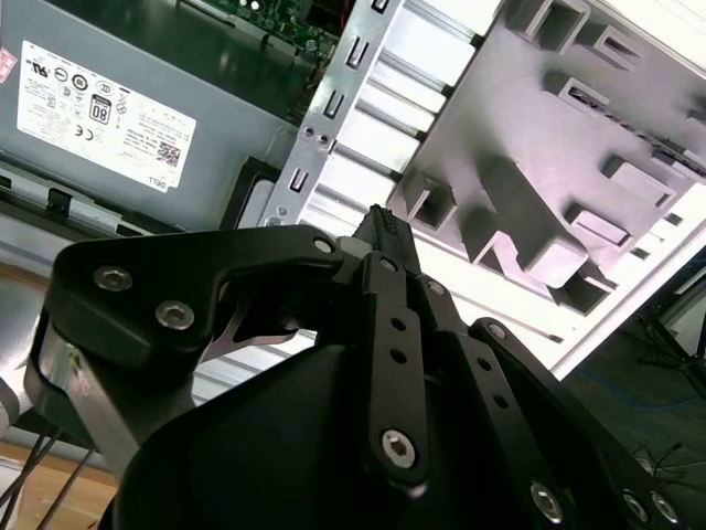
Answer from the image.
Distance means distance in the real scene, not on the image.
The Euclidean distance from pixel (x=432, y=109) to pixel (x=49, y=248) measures 27.7 cm.
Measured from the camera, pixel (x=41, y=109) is 20.0 cm away.
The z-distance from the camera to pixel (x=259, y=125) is 20.0 cm.
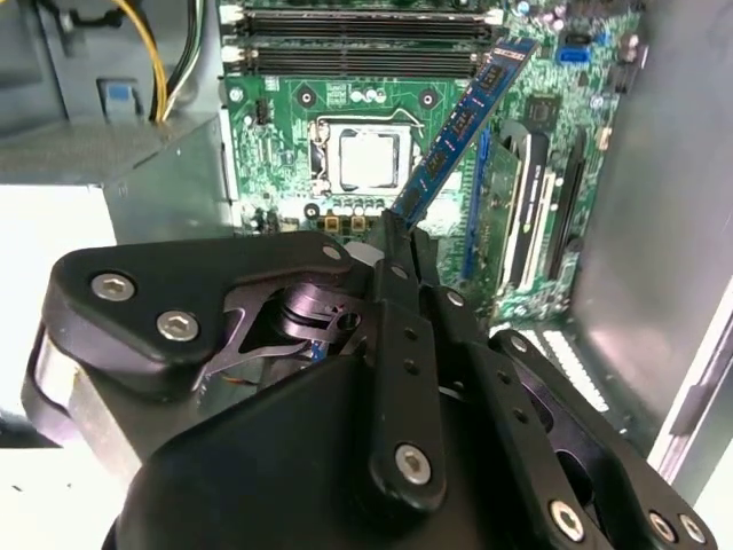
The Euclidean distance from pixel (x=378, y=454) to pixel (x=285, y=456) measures 1.4 cm.
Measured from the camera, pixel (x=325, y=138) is 28.9 cm away.
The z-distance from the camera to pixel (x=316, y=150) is 29.2 cm.
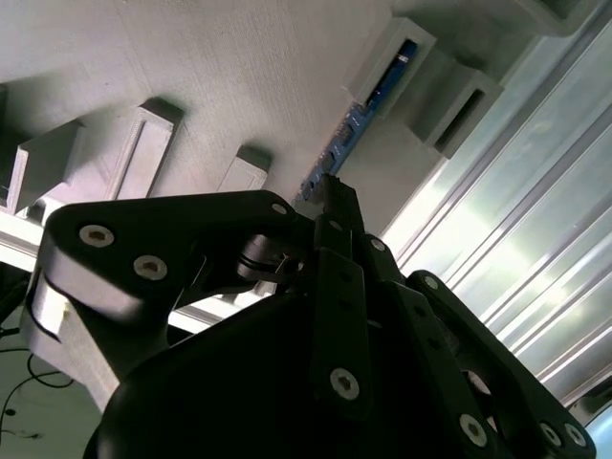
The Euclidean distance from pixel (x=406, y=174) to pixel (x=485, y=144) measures 4.3 cm.
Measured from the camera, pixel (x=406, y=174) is 19.6 cm away.
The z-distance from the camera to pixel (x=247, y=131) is 18.2 cm.
